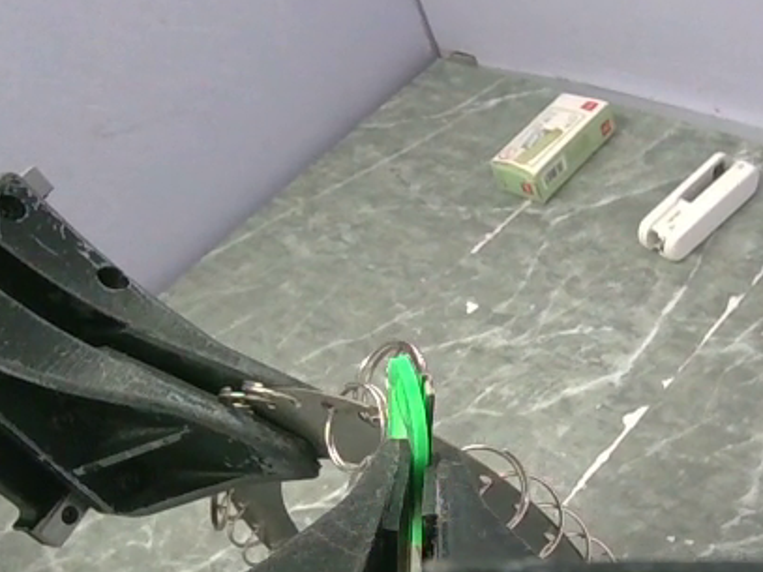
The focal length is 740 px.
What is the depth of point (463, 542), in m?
0.09
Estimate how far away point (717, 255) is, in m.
0.57
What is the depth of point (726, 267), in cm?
56.3
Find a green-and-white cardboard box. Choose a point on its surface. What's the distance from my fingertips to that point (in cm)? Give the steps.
Where the fingertips would meet: pixel (439, 453), depth ≈ 14.9 cm
Green-and-white cardboard box: pixel (576, 126), depth ≈ 66.5 cm
Forward = object depth − fingertip depth = 66.5 − 14.9 = 51.6 cm
Right of the fingertips ≈ 11.3 cm
Down from the fingertips ≈ -23.7 cm
Distance = √(forward² + right² + down²) = √(51.6² + 11.3² + (-23.7)²) = 57.9 cm
